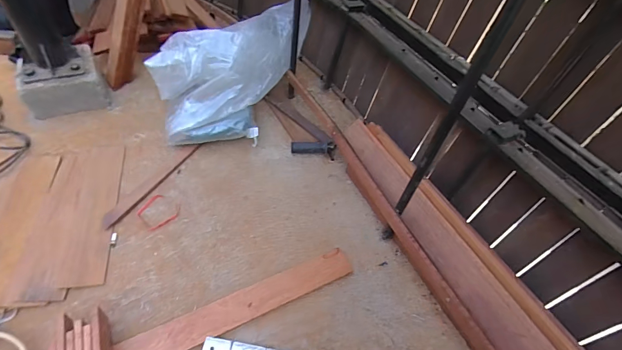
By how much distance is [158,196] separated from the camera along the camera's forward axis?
0.830 metres

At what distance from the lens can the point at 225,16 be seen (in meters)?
1.428

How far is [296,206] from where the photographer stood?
853 millimetres

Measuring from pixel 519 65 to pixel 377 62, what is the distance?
0.418m

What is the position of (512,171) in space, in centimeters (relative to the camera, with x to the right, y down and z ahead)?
(43.5, -0.8, 70.3)

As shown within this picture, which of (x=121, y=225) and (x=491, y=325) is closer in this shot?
(x=491, y=325)

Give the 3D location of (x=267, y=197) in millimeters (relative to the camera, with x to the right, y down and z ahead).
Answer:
(-117, 59, 864)

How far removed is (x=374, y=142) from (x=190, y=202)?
518 millimetres

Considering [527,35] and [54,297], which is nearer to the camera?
[54,297]

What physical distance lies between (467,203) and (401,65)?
1.402 feet

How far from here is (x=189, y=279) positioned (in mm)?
697

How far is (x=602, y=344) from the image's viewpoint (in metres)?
0.615

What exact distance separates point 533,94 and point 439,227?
1.158ft

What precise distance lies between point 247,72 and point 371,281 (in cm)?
63.9

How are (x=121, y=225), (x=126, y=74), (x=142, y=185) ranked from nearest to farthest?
1. (x=121, y=225)
2. (x=142, y=185)
3. (x=126, y=74)

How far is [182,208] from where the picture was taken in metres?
0.810

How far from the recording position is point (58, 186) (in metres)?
0.795

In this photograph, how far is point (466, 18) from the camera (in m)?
0.820

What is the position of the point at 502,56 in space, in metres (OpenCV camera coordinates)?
(0.443, -0.274, 0.753)

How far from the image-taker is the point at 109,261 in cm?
70.4

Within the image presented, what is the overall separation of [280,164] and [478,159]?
51.7cm

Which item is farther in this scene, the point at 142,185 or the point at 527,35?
the point at 142,185

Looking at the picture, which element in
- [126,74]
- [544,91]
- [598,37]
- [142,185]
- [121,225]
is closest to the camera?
[598,37]
